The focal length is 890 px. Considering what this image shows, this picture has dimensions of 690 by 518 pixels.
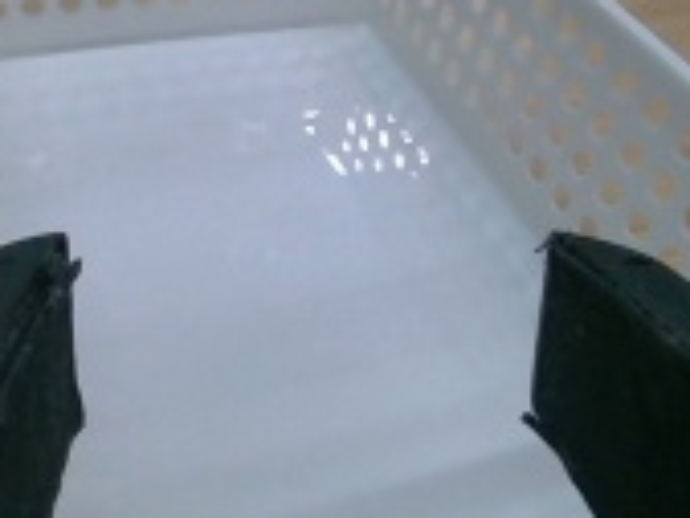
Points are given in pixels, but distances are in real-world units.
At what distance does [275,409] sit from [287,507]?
0.100 ft

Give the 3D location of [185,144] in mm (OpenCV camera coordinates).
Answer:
(-60, -43, 326)

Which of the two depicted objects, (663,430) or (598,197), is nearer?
(663,430)

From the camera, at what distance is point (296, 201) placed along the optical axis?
316mm

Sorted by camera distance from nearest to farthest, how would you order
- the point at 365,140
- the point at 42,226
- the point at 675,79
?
1. the point at 675,79
2. the point at 42,226
3. the point at 365,140

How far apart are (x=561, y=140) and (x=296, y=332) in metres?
0.111

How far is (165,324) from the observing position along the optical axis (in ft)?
0.872

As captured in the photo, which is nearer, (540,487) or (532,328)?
(540,487)

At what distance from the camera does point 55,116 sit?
0.323 m

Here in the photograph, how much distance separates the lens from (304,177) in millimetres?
326

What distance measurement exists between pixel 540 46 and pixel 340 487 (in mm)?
161

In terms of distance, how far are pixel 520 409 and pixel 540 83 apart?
0.363 feet

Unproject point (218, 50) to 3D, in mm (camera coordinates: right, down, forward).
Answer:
(-54, -88, 371)

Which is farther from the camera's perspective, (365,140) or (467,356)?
(365,140)

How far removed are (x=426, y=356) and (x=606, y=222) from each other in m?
0.071

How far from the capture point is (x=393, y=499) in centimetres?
24.1

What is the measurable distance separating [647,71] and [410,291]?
9.6 centimetres

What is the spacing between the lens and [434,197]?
33.0 cm

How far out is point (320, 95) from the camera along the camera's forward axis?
14.26 inches

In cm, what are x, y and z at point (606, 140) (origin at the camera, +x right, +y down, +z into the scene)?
(7.9, -3.7, 28.6)

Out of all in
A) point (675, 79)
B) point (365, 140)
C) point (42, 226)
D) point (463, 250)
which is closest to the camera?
point (675, 79)

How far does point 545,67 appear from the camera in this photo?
1.008 feet

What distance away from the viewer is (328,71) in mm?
375
